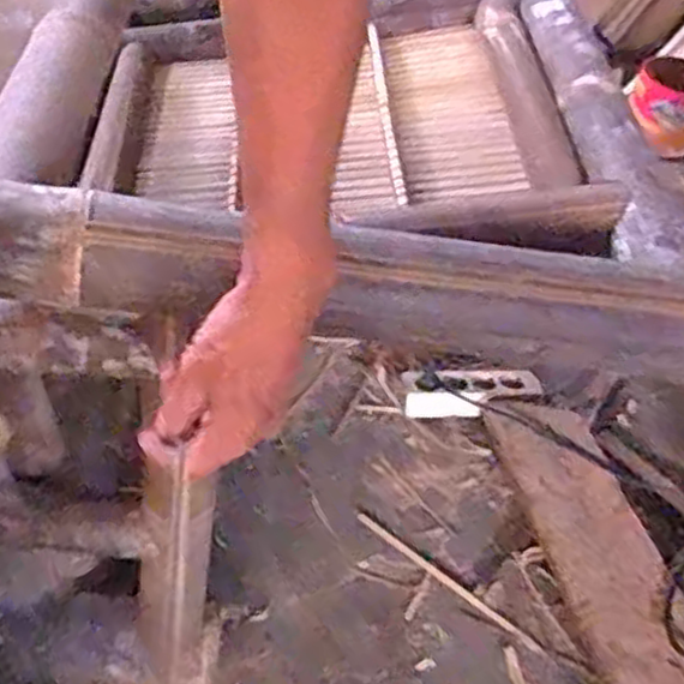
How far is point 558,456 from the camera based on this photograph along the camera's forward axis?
1.175 meters

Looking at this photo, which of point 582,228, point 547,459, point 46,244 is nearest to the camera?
point 46,244

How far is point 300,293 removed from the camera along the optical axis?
438mm

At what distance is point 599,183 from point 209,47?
50.1cm

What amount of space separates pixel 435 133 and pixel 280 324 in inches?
18.90

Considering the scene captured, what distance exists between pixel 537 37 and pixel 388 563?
64.4 centimetres

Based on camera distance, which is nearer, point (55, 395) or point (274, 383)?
point (274, 383)

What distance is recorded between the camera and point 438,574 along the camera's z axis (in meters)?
1.120

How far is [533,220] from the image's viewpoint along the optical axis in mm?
765

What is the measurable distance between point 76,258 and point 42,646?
0.574 metres

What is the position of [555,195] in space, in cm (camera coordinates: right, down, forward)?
(18.3, -13.2, 76.4)

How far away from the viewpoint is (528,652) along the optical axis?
1.064 m

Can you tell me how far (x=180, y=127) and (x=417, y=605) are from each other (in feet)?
2.030

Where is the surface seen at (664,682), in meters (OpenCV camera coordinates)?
(0.329, 0.340, 1.023)

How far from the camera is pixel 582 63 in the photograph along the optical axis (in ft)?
2.766

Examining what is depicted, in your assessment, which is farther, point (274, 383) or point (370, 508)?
point (370, 508)

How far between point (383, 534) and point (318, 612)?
12.9 centimetres

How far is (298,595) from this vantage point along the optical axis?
1.090 metres

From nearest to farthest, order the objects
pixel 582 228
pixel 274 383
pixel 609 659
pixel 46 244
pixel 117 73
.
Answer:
pixel 274 383
pixel 46 244
pixel 582 228
pixel 117 73
pixel 609 659

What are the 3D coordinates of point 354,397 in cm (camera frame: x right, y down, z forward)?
(1.3, 7.0, 128.3)

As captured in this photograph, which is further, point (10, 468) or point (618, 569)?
point (618, 569)

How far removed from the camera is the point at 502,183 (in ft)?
2.617

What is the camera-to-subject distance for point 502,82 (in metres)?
0.883
